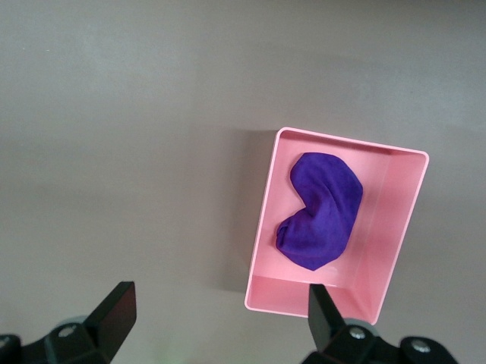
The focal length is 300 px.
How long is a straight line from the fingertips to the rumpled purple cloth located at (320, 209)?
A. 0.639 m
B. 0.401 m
B
